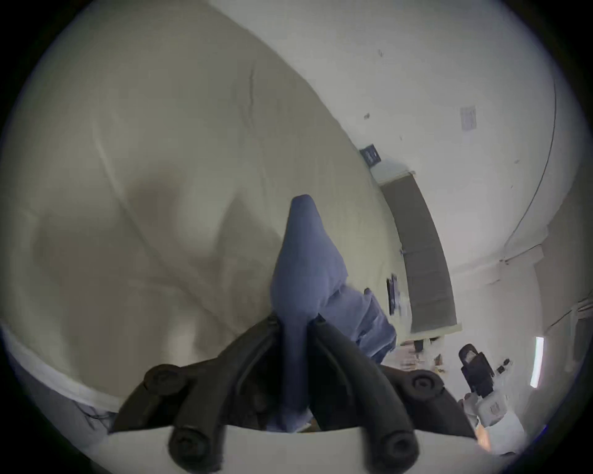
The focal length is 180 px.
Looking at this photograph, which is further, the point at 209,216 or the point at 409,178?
the point at 409,178

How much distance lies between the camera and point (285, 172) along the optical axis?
254 millimetres

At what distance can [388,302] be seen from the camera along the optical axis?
592mm

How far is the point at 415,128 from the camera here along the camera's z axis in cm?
88.4

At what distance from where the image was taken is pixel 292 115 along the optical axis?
0.35 meters

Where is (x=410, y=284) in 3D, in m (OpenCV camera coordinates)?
(0.673, 0.274, 0.875)

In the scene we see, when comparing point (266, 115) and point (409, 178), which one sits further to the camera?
point (409, 178)

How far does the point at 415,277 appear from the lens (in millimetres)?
872

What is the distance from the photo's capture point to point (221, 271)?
141mm

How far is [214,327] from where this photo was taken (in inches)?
4.78

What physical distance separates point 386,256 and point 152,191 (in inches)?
30.45

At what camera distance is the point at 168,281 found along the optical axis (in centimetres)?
10.4

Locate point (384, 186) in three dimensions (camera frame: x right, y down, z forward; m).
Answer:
(0.713, -0.417, 1.280)

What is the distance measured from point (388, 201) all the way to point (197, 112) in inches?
52.59

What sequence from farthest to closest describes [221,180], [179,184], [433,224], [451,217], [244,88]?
1. [451,217]
2. [433,224]
3. [244,88]
4. [221,180]
5. [179,184]

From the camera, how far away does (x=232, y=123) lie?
18.9 centimetres

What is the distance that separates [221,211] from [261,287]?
0.08 meters

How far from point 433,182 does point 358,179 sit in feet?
4.05

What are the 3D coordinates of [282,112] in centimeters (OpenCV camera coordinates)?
(-3.0, -26.8, 31.2)

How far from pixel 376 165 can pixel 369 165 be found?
0.06m

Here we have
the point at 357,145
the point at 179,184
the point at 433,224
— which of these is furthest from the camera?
the point at 357,145

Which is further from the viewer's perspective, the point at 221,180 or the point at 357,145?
the point at 357,145

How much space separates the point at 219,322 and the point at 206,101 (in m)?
0.25
